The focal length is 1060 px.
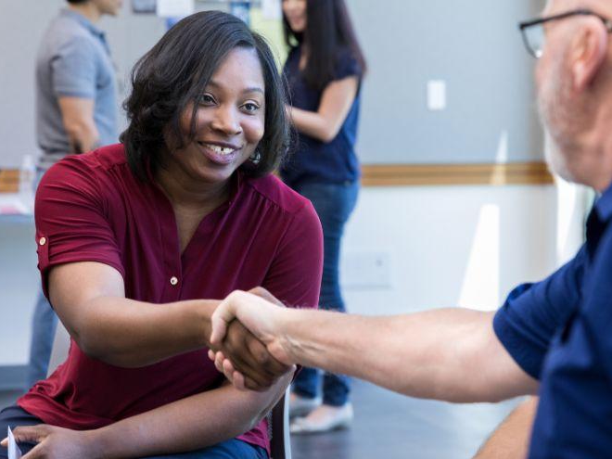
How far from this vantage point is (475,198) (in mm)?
5271

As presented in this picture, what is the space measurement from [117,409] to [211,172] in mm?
439

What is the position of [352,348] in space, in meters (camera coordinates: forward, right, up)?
(1.45, 0.06, -0.16)

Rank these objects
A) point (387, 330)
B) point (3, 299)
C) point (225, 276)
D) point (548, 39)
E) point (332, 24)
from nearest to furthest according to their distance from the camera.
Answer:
point (548, 39)
point (387, 330)
point (225, 276)
point (332, 24)
point (3, 299)

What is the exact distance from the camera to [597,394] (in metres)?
0.94

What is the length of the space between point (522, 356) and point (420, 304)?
3.89m

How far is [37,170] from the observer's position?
397cm

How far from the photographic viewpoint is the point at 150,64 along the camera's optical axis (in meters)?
1.88

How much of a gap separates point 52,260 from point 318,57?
79.0 inches

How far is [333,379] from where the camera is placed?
3821 millimetres

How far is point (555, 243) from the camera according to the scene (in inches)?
209

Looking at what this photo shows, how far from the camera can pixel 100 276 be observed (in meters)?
1.73

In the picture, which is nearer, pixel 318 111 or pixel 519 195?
pixel 318 111

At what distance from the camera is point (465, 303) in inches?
208

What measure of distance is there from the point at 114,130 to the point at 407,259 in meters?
1.79

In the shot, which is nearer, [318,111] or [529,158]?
[318,111]

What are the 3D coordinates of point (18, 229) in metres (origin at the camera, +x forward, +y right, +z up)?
(4.80, -1.29, 0.00)

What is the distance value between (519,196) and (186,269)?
370 cm

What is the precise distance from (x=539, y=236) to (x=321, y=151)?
6.67 feet

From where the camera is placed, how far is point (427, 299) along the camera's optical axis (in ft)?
17.3

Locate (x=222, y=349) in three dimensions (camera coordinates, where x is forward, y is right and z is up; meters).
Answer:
(1.63, -0.13, -0.18)

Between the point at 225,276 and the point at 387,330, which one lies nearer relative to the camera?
the point at 387,330

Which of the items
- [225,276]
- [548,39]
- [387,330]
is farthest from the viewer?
[225,276]
